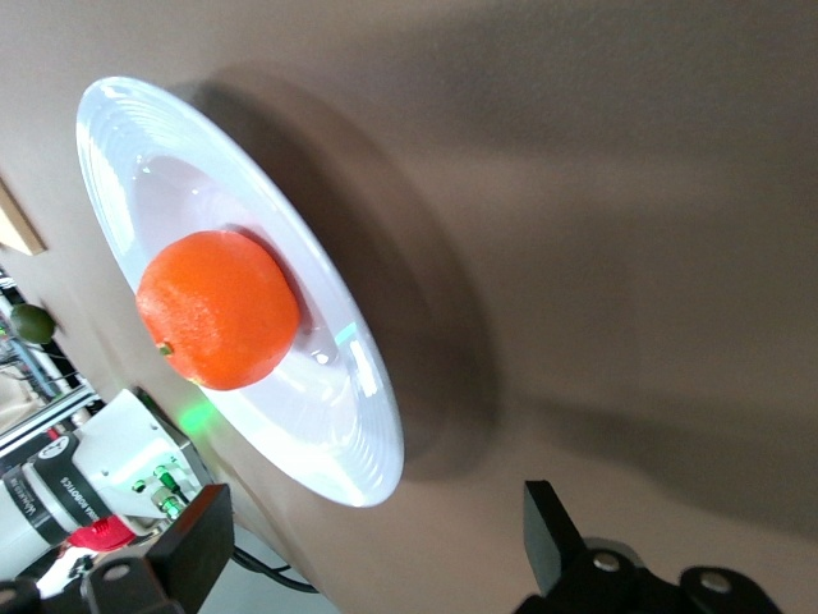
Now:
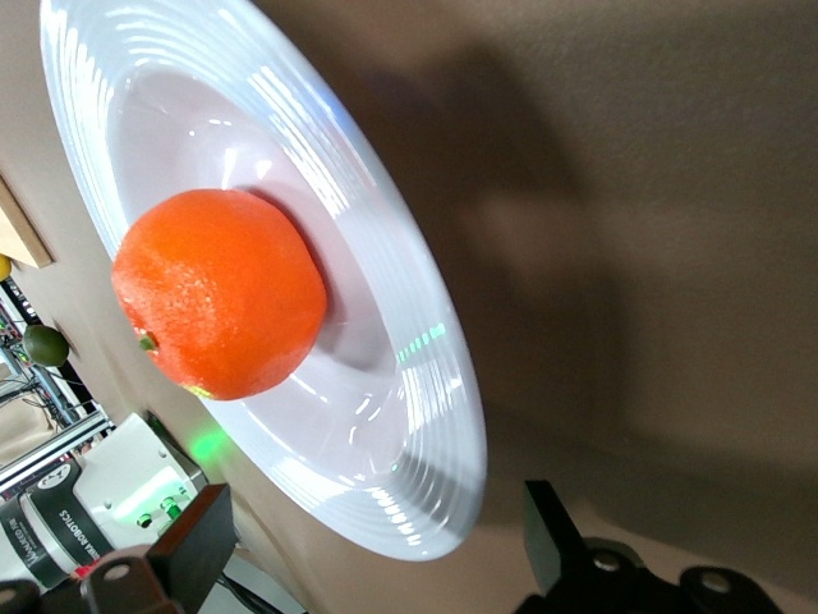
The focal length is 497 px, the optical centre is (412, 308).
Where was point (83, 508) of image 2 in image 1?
[82, 475]
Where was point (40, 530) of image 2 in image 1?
[43, 495]
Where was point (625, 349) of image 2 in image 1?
[492, 363]
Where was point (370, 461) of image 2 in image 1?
[332, 432]
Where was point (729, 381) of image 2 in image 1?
[547, 386]
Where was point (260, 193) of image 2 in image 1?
[244, 232]
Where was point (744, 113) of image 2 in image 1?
[533, 240]
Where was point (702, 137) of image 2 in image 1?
[515, 248]
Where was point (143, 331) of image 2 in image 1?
[163, 342]
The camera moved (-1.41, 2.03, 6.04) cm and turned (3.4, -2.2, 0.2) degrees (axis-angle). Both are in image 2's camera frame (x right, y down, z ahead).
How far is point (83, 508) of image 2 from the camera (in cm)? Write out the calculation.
Same point in image 1: (82, 475)
Lens distortion: small
With the camera's turn undone = (82, 475) rotated by (-3.4, 2.2, -0.2) degrees = (103, 505)
Shift in x = 103 - 83 = 20 px
Pixels from centre = 103 - 412 = -309 px
Depth = (focal length · move right - pixels from centre · move ahead) / shift = (497 · (-1.41) - (-309) · 6.04) / 20 = (-700.77 - (-1866.36)) / 20 = 1165.59 / 20 = 58.3 cm
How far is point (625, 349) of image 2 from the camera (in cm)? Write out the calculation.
Same point in image 1: (492, 363)
Lens distortion: small
With the camera's turn undone = (492, 363) rotated by (-3.4, 2.2, -0.2) degrees = (513, 393)
Shift in x = 513 - 625 = -112 px
Pixels from centre = 513 - 412 = 101 px
Depth = (focal length · move right - pixels from centre · move ahead) / shift = (497 · (-1.41) - 101 · 6.04) / (-112) = (-700.77 - 610.04) / (-112) = -1310.81 / (-112) = 11.7 cm
